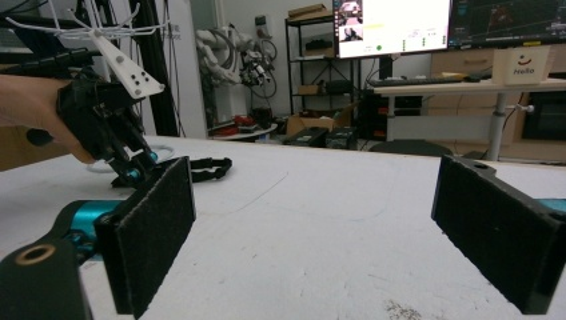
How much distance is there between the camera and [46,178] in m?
0.436

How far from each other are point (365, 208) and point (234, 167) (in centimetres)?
21.2

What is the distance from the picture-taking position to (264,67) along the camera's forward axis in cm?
320.5

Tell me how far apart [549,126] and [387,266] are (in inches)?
98.78

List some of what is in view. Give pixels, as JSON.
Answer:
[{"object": "strap", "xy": [210, 166]}]

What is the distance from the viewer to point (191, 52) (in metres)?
2.222

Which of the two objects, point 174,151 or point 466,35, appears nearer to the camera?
point 174,151

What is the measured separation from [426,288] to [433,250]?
0.143 feet

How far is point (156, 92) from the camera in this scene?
337mm

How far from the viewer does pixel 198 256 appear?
0.737 feet

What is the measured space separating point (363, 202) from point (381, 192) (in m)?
0.030

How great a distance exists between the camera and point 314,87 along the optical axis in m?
3.076

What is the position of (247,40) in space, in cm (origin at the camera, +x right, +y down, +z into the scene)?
(-36.6, -124.9, 303.6)

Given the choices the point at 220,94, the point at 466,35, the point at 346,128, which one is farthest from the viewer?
the point at 220,94

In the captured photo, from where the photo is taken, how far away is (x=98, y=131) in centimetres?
30.4

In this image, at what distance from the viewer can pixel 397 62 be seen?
279.1 cm

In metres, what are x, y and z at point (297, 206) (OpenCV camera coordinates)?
(0.015, 0.047, 0.294)

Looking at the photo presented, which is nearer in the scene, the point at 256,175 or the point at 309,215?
the point at 309,215
